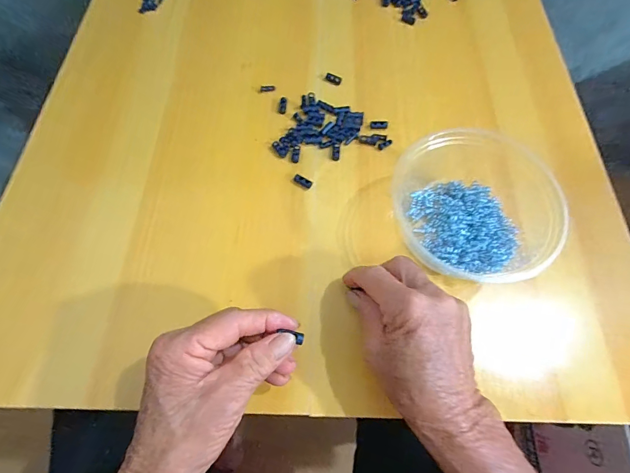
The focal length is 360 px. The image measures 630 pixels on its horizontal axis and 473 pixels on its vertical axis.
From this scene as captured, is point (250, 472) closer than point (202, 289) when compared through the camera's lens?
No

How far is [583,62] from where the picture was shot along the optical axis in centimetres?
68.6

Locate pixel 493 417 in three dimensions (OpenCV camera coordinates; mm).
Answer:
(113, 116, 229)

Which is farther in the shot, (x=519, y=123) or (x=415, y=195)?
(x=519, y=123)

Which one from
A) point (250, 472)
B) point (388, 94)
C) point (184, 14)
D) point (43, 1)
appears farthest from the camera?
point (43, 1)

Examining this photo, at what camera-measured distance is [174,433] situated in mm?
195

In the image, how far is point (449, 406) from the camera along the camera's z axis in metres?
0.220

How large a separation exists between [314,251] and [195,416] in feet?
0.545

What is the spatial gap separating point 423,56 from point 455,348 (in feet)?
1.194

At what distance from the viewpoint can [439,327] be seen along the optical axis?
0.753ft

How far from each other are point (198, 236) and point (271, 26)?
0.968 feet

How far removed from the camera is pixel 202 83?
413 millimetres

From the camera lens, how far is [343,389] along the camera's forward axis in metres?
0.281

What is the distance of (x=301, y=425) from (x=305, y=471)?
0.260ft

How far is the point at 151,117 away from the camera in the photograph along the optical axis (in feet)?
1.265

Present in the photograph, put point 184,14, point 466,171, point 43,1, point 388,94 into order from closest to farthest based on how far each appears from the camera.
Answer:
1. point 466,171
2. point 388,94
3. point 184,14
4. point 43,1

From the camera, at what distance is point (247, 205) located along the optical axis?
0.347 metres

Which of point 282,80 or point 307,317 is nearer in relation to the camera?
point 307,317

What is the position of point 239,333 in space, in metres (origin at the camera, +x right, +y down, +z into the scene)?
(-0.049, 0.063, 0.231)

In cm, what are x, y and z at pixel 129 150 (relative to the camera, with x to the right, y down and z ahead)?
(-18.9, -8.8, 36.6)

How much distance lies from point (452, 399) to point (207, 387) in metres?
0.150

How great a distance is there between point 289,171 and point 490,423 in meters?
0.264

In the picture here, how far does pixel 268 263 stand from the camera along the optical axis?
0.321 meters
